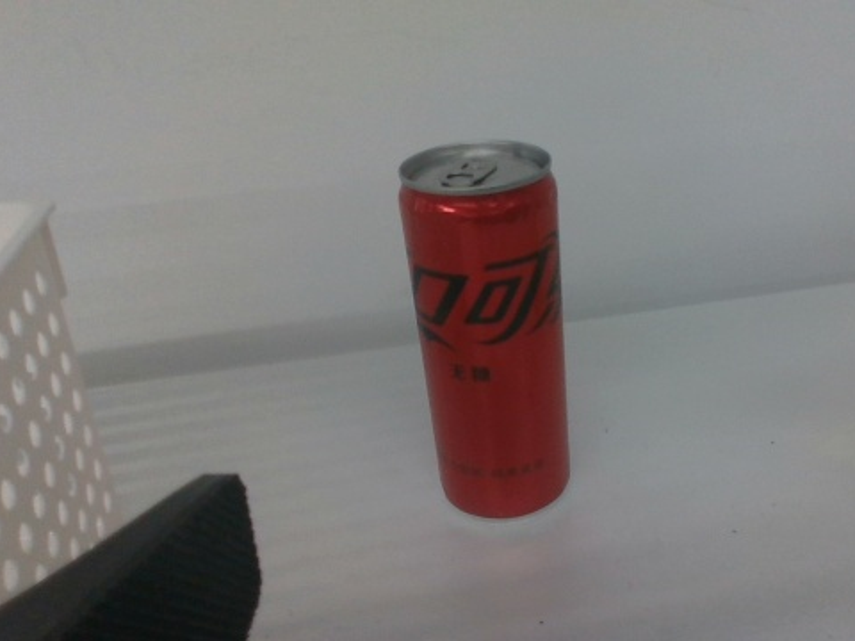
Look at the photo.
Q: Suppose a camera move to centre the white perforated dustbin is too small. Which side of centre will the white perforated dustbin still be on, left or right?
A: Left
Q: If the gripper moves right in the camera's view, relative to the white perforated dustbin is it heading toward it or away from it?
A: Away from it
